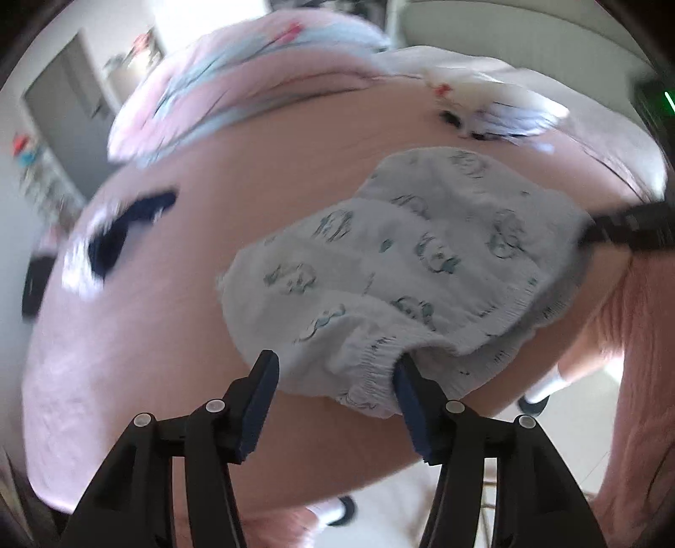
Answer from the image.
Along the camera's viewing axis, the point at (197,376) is 257 mm out.
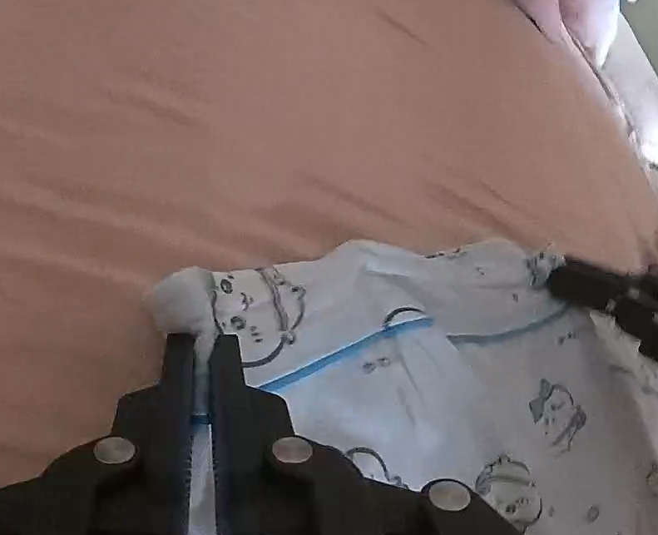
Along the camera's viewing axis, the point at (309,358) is 151 mm out.
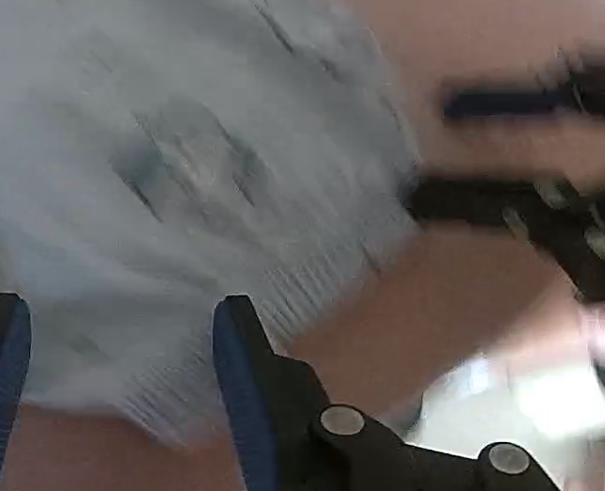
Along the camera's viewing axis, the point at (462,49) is 308 mm out.
